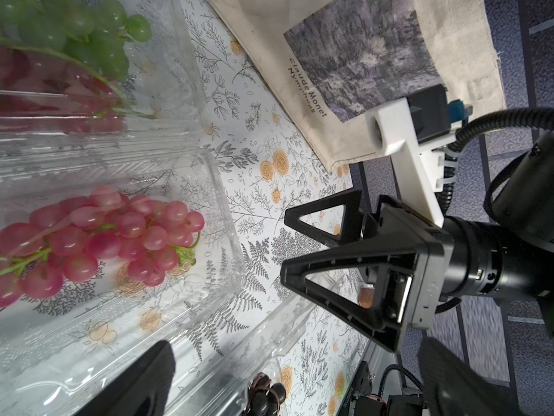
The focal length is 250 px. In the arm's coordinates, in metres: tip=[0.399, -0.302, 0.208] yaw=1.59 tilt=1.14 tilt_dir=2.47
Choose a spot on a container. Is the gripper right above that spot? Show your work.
Container: pixel (23, 360)
Going straight down, the gripper lands at: (293, 349)
Error right in the picture ~ -0.040 m
Error up in the picture ~ -0.018 m
Picture right, in the arm's axes = (cos(yaw), sin(yaw)) = (cos(1.59), sin(1.59)) = (-0.019, 1.000)
Picture up, in the arm's axes = (-sin(yaw), cos(yaw)) = (-1.000, -0.019)
Move = error right * picture right + error up * picture up = -0.040 * (-0.019, 1.000) + (-0.018) * (-1.000, -0.019) = (0.019, -0.040) m
Goal = tip + move = (0.399, -0.302) + (0.019, -0.040) = (0.418, -0.342) m
Distance to move = sqrt(0.019**2 + (-0.040)**2) = 0.044 m
Lined up (within 0.02 m)? 0.044 >= 0.02, so no
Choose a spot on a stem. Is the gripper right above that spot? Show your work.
Stem: pixel (43, 252)
Going straight down, the gripper lands at: (293, 349)
Error right in the picture ~ -0.050 m
Error up in the picture ~ 0.042 m
Picture right, in the arm's axes = (cos(yaw), sin(yaw)) = (cos(1.59), sin(1.59)) = (-0.019, 1.000)
Picture up, in the arm's axes = (-sin(yaw), cos(yaw)) = (-1.000, -0.019)
Move = error right * picture right + error up * picture up = -0.050 * (-0.019, 1.000) + 0.042 * (-1.000, -0.019) = (-0.041, -0.051) m
Goal = tip + move = (0.399, -0.302) + (-0.041, -0.051) = (0.358, -0.353) m
Distance to move = sqrt((-0.041)**2 + (-0.051)**2) = 0.065 m
Lined up (within 0.02 m)? 0.065 >= 0.02, so no
